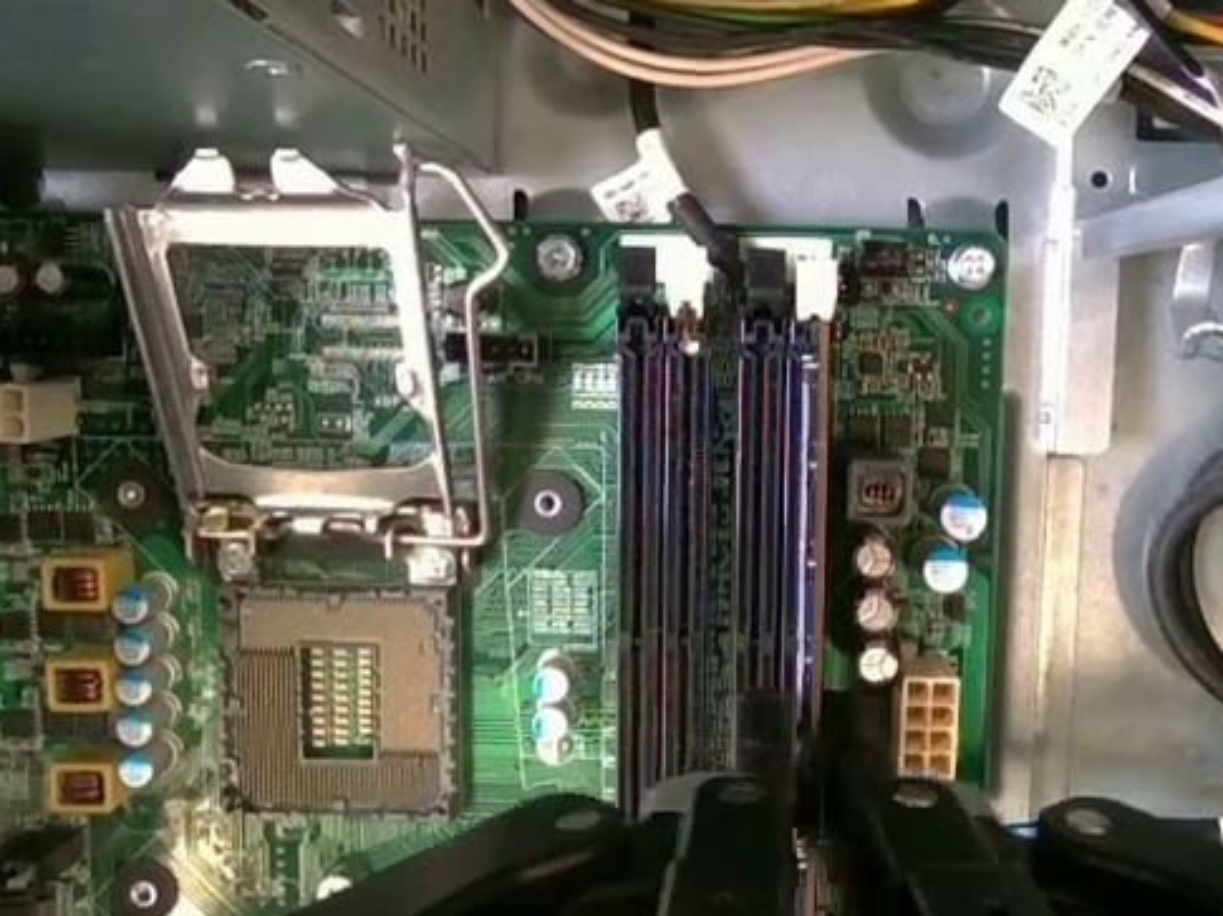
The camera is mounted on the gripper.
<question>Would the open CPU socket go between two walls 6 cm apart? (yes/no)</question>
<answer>yes</answer>
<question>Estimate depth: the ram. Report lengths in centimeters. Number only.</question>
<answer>15.8</answer>
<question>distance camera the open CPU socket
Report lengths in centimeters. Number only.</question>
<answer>18.0</answer>
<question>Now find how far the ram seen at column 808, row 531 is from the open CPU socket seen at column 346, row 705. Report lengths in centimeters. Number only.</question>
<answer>9.2</answer>
